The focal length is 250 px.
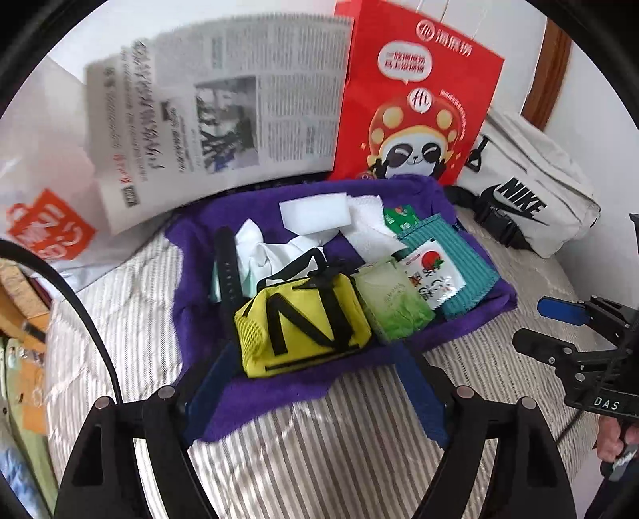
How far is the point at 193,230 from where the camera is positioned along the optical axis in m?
0.229

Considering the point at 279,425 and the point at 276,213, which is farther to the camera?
the point at 276,213

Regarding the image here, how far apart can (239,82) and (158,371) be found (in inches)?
11.15

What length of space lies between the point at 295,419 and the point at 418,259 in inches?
7.63

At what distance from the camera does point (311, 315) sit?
197 mm

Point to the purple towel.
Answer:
(200, 319)

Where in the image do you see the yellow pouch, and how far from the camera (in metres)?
(304, 331), 0.189 metres

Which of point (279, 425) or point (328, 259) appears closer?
point (279, 425)

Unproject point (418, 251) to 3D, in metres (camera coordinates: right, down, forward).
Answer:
(0.108, -0.027, 0.242)

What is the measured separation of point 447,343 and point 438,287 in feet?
0.197

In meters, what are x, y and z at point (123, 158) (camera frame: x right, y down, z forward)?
(-0.178, -0.110, 0.154)

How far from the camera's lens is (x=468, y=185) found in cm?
33.6

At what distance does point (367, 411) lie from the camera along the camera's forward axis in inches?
7.21

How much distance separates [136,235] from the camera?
23.4cm

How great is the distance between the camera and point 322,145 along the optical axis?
0.256m

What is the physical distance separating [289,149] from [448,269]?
21.5 centimetres

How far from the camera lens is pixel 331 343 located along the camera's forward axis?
0.611 feet

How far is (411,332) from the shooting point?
0.195m

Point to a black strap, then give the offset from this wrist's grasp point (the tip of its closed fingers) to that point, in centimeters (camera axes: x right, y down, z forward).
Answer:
(228, 268), offset (-7.8, -4.3, 8.0)

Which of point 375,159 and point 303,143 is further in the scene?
point 375,159
